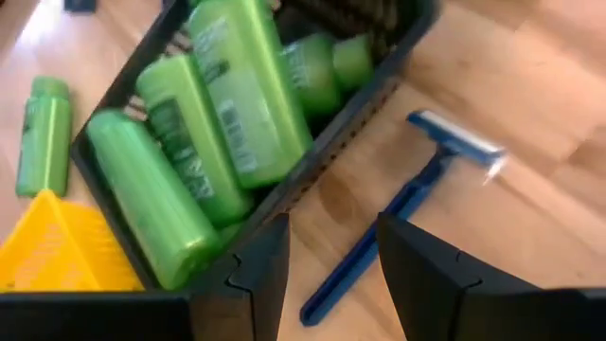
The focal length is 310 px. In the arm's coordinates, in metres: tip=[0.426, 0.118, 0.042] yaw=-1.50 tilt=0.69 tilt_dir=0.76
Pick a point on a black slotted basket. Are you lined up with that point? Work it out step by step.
Black slotted basket: at (380, 80)
Going straight down, the gripper lands at: (373, 222)
Offset right in the picture ≈ 0.018 m
Offset up in the picture ≈ 0.046 m
Picture right, in the arm's axes = (cos(yaw), sin(yaw)) = (cos(-1.50), sin(-1.50)) = (0.071, -0.997)
Picture up, in the arm's axes = (-sin(yaw), cos(yaw)) = (0.997, 0.071)
Move = offset right × picture right + offset up × picture up = 0.018 × (0.071, -0.997) + 0.046 × (0.997, 0.071) = (0.047, -0.015) m
Goal = tip + move = (0.426, 0.118) + (0.047, -0.015) = (0.473, 0.103) m
Distance to move = √(0.047² + (-0.015)²) = 0.049 m
Lined up (within 0.02 m)? 0.049 ≥ 0.02, so no
